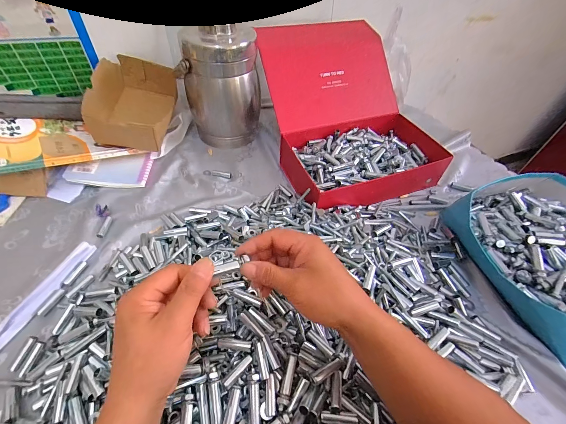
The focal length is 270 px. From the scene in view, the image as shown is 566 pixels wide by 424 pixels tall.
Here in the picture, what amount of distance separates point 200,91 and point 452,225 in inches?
21.50

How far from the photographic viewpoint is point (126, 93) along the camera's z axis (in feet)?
2.073

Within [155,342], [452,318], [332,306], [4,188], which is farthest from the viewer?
[4,188]

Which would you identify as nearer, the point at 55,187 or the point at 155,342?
the point at 155,342

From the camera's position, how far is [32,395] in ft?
1.008

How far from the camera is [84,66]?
586 millimetres

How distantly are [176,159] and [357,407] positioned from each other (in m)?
0.547

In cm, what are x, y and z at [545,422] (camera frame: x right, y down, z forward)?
(31.9, 25.8, 32.8)

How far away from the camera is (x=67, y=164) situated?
1.654ft

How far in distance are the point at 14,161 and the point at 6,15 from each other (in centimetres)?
27.2

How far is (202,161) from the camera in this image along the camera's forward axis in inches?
23.32

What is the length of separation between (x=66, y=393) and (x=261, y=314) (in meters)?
0.226

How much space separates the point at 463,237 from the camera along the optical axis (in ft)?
1.474

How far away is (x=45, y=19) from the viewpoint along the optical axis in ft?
1.679

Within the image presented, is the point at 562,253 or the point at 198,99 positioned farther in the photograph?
the point at 198,99

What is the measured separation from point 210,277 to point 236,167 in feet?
1.217

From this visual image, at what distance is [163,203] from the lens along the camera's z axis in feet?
1.687

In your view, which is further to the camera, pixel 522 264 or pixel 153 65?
pixel 153 65

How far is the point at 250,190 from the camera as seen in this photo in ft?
1.803

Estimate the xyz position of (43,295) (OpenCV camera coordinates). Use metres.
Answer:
(-0.343, 0.120, 0.384)

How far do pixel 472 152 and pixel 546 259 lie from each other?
38.5cm

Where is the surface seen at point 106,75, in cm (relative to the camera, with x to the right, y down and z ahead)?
(-37.4, -28.8, 56.7)

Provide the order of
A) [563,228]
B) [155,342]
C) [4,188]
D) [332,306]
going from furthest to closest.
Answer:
1. [4,188]
2. [563,228]
3. [332,306]
4. [155,342]
